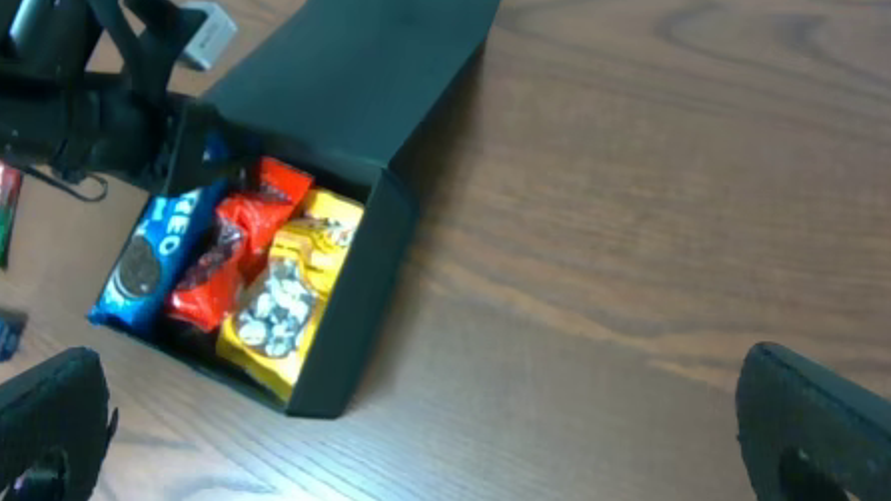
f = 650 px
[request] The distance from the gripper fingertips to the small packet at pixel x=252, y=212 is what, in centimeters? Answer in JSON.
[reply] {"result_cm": 44.1}
